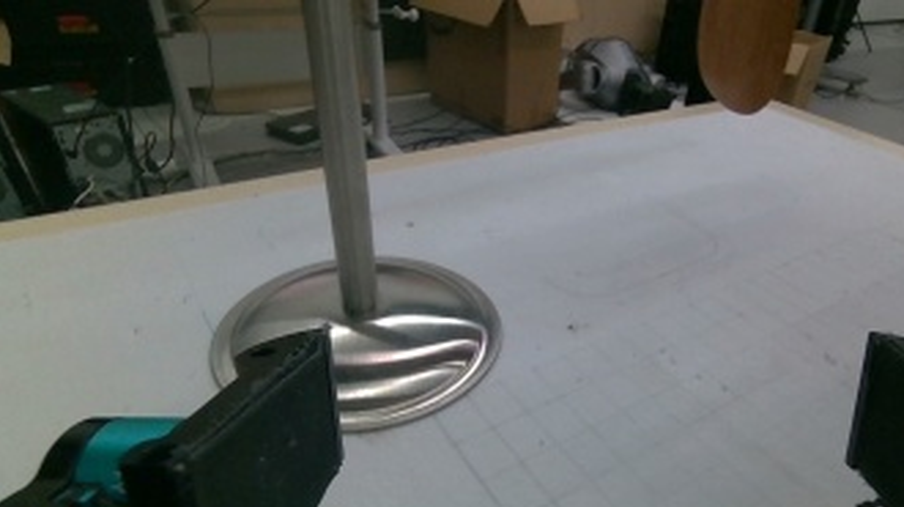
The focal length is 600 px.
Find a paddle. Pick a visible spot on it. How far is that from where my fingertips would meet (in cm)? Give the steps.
Where the fingertips would meet: pixel (585, 367), depth ≈ 11.4 cm
Paddle: pixel (730, 64), depth ≈ 25.1 cm
Forward = object depth − fingertip depth = 25.1 − 11.4 = 13.7 cm
Right of the fingertips ≈ 7.3 cm
Down from the fingertips ≈ -12.0 cm
Straight-line distance = √(forward² + right² + down²) = √(13.7² + 7.3² + (-12.0)²) = 19.6 cm
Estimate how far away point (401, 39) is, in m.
2.393
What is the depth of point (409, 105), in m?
2.475
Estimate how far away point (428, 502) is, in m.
0.242
